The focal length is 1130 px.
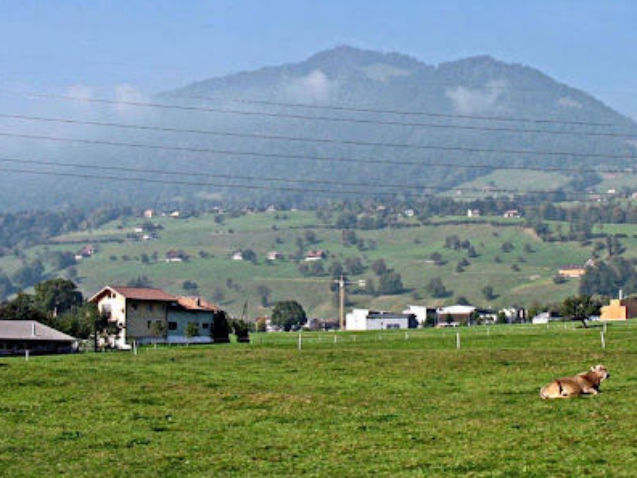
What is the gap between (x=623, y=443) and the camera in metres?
24.0

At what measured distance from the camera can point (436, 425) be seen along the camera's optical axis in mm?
29459

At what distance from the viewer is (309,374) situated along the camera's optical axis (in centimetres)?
5121

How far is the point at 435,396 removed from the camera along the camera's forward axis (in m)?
38.2

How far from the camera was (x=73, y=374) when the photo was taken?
5202cm

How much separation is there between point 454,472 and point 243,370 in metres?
33.7

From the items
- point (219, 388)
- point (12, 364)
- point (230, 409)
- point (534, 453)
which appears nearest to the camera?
point (534, 453)

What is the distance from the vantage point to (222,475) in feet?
74.3

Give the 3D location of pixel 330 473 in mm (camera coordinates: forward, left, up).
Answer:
(22425, -243, -4625)

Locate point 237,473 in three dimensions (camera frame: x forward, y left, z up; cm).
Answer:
(2277, 161, -467)

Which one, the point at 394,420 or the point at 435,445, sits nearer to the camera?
the point at 435,445

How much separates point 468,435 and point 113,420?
11969 mm

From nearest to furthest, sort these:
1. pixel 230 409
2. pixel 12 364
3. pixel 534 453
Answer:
pixel 534 453, pixel 230 409, pixel 12 364

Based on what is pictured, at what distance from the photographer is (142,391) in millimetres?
42912

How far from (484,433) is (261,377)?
939 inches

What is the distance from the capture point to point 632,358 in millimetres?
53312

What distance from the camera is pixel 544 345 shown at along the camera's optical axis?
72931 millimetres

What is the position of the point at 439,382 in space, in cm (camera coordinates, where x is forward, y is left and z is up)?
(4447, -478, -564)

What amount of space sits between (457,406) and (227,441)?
8900 millimetres

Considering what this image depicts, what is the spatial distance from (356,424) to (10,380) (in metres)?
22.5

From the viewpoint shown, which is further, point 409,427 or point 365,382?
point 365,382

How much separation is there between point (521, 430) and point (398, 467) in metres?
5.44

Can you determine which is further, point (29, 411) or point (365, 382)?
point (365, 382)
